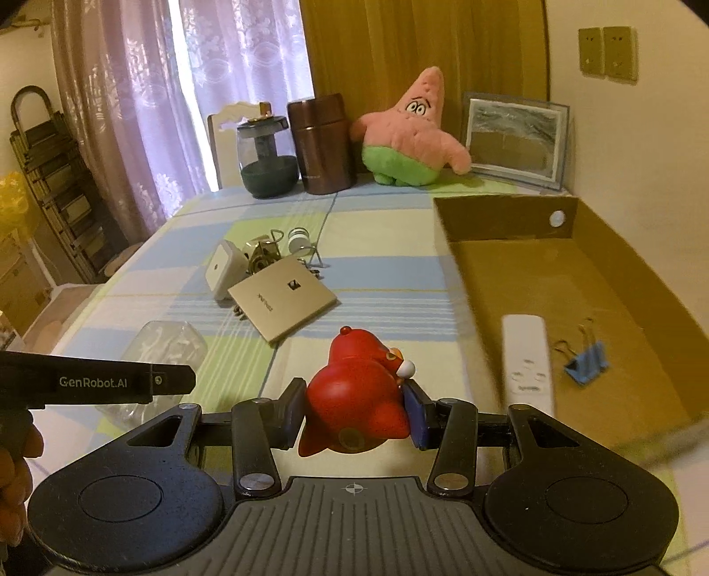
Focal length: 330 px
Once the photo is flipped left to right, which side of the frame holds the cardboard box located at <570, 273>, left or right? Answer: Left.
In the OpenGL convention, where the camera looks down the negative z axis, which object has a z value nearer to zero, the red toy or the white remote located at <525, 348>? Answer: The red toy.
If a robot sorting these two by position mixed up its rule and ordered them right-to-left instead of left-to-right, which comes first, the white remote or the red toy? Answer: The white remote.
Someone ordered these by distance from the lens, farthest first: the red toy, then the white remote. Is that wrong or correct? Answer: Wrong.
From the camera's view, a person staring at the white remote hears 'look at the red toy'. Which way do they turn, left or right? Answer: Left.
